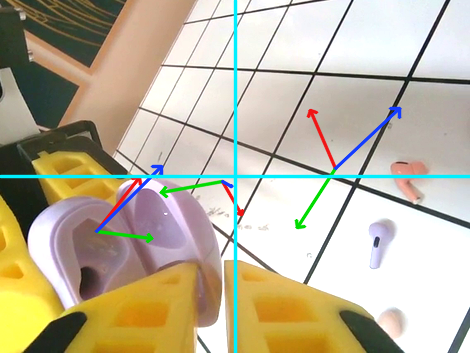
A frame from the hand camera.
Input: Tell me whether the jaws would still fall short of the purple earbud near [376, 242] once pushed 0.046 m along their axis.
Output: Yes
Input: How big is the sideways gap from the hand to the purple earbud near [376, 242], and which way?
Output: Right 0.118 m
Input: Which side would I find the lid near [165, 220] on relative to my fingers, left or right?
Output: Left
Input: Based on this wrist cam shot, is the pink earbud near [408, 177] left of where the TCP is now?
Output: No
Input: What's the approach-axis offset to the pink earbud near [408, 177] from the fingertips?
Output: Roughly 0.136 m
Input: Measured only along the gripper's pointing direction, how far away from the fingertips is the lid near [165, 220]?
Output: Roughly 0.005 m
